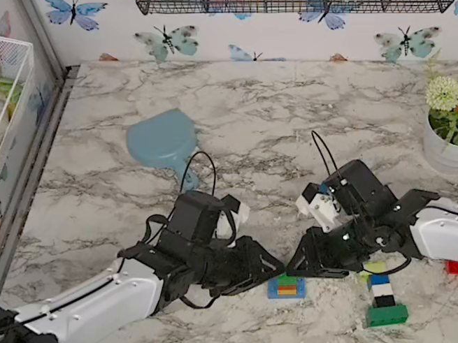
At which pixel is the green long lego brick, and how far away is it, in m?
(378, 315), 0.858 m
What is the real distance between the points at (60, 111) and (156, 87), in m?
0.22
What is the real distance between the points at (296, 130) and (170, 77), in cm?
33.0
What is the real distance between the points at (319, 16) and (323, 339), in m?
0.67
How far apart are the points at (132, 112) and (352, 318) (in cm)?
63.1
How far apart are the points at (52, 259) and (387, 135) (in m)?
0.69
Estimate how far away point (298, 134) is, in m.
1.12
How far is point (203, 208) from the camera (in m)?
0.70
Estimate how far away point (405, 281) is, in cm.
91.8
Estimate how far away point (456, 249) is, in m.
0.60
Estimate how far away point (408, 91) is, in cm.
120.0
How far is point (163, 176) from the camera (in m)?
1.06
